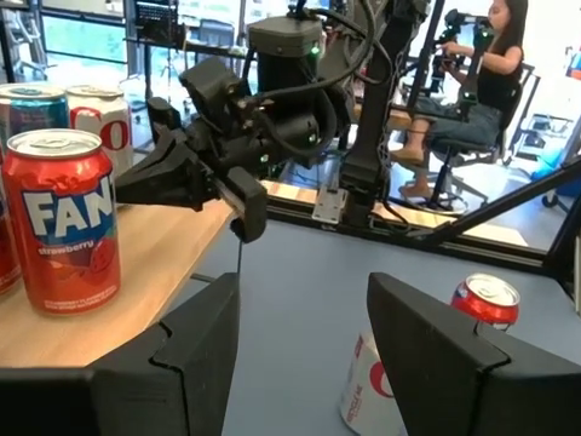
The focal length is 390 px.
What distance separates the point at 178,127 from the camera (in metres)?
0.368

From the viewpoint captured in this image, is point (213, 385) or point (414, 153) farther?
point (414, 153)

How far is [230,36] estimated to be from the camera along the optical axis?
4111 millimetres

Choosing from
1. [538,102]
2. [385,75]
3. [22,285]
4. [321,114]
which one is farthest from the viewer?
[538,102]

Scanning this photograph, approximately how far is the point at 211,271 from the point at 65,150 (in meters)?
0.380

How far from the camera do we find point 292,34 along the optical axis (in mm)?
323

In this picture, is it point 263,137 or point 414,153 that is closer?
point 263,137

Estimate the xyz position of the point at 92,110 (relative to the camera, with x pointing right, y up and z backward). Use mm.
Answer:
(-189, 102, -363)

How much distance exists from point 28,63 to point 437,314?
5.585 metres

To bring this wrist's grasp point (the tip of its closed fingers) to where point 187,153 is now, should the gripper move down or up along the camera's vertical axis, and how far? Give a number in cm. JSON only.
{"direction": "up", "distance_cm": 7.4}

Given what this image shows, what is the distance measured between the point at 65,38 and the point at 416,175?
4.375m

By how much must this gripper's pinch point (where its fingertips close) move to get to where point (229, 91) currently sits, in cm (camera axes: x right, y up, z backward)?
(-5.2, 12.0, -19.9)

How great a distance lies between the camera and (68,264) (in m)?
0.259

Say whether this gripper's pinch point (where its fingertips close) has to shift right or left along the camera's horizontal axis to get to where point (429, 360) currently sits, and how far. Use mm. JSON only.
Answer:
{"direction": "right", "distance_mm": 22}

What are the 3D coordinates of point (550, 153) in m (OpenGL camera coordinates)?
(2.472, 0.618, -3.861)

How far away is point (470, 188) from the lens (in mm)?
3095

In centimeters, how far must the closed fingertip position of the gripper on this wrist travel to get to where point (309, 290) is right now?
49.1

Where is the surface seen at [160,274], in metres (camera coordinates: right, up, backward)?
(-0.116, -0.050, -0.343)

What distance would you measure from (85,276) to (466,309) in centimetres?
37.7

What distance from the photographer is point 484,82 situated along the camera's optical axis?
7.425 ft

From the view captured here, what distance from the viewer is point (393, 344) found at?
9.0 centimetres

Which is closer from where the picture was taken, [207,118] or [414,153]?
[207,118]

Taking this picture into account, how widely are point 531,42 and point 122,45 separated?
4191mm

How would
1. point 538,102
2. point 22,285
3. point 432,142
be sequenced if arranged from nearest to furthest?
point 22,285
point 432,142
point 538,102

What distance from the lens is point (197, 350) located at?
6.4 cm

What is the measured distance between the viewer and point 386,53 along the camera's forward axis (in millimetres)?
560

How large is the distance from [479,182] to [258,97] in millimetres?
3556
